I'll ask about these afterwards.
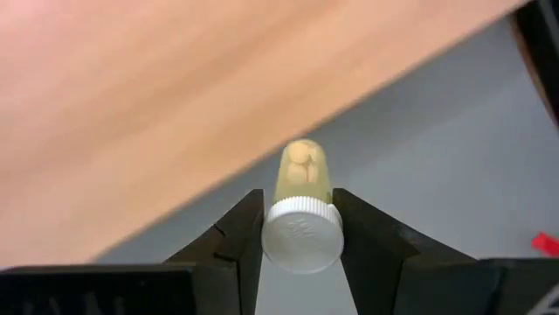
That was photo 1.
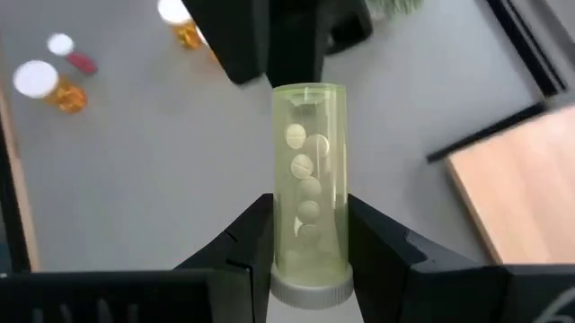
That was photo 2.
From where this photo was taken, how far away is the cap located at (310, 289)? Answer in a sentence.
I'd say 81 mm.
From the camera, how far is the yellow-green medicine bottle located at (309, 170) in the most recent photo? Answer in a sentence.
The depth is 85 mm.
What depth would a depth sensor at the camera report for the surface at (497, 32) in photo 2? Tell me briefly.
Approximately 431 mm.
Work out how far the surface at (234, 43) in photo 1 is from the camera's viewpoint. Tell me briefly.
Estimated at 163 mm.
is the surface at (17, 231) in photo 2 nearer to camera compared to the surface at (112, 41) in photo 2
Yes
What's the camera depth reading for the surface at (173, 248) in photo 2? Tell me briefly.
Roughly 365 mm from the viewpoint.
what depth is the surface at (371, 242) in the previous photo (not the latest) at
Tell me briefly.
Somewhere near 71 mm.
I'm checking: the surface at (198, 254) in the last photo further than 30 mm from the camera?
Yes
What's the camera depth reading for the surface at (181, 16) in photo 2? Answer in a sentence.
I'd estimate 363 mm.
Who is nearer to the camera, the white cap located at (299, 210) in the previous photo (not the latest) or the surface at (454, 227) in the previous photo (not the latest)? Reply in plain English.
The white cap located at (299, 210) in the previous photo (not the latest), I think.
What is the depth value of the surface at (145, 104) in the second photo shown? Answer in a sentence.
The surface at (145, 104) in the second photo shown sits about 406 mm away.
